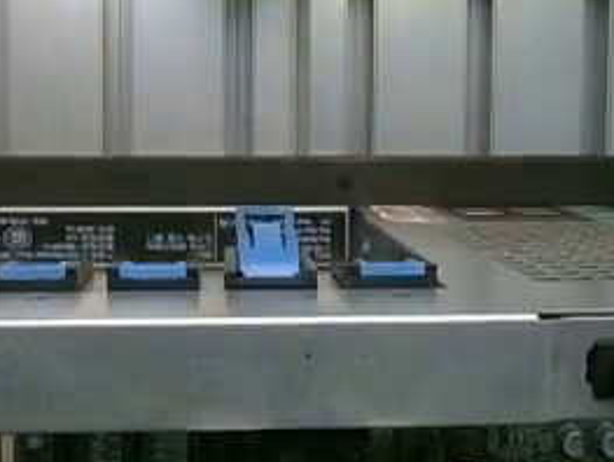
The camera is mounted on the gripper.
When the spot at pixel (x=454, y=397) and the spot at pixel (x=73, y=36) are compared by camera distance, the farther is the spot at pixel (x=73, y=36).
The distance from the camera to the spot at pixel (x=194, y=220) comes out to 28.8 centimetres.
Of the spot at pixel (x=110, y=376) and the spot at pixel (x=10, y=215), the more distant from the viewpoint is the spot at pixel (x=10, y=215).
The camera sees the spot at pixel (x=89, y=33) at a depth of 29.5 centimetres.
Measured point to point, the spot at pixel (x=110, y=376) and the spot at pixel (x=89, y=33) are 18.6 centimetres apart.
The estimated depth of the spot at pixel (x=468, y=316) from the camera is 14.1 centimetres.
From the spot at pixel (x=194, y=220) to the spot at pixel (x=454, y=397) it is 15.9 centimetres.
